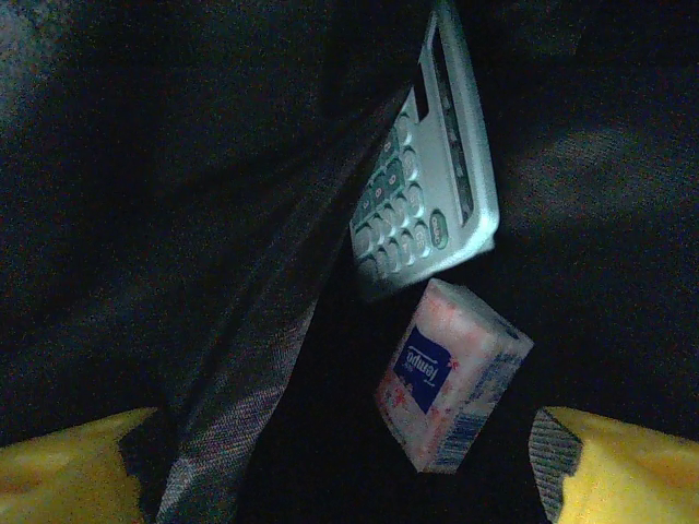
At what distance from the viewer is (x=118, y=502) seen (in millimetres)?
74

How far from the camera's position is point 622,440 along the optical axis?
0.239 feet

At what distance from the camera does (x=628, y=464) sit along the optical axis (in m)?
0.066

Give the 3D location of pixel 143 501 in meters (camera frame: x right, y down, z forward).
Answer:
(-0.040, 0.046, 0.082)

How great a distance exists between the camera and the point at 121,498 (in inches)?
2.96

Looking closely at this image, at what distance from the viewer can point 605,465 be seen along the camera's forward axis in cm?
6.8

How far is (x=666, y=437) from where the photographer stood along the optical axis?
74mm

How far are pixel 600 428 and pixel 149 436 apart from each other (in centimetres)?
8.6

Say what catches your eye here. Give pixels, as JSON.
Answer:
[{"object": "tissue pack", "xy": [450, 373]}]

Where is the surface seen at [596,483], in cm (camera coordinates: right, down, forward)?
(4.1, 3.6, 7.0)

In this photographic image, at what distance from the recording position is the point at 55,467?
0.069 meters

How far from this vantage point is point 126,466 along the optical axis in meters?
0.076
